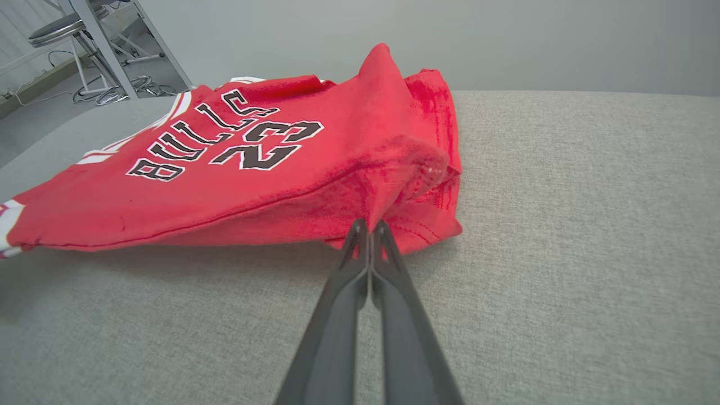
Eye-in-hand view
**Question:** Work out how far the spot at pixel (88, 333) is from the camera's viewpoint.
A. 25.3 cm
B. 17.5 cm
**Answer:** B.

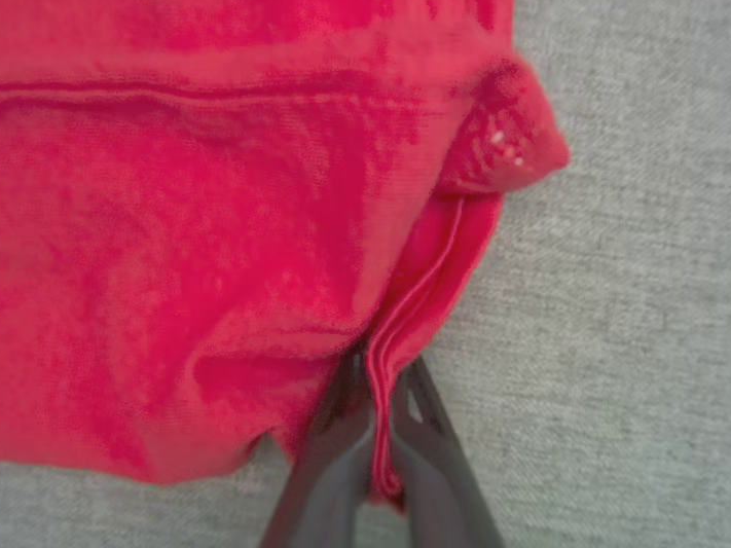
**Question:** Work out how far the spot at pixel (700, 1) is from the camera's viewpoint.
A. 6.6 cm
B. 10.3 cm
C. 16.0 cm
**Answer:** B.

